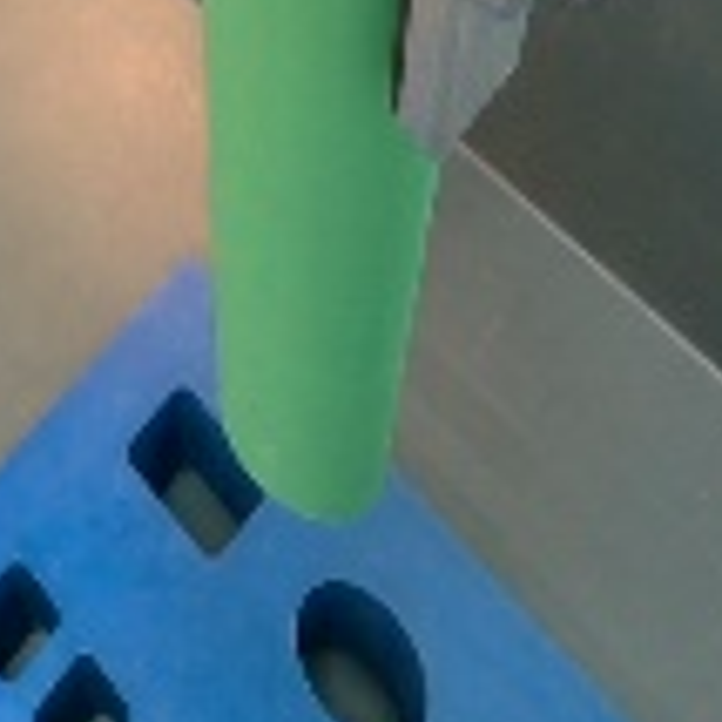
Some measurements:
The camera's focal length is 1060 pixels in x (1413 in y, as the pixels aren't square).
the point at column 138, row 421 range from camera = 14.1 inches
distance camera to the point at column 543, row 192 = 18.2 inches
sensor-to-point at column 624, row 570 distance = 16.2 inches
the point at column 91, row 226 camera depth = 17.5 inches
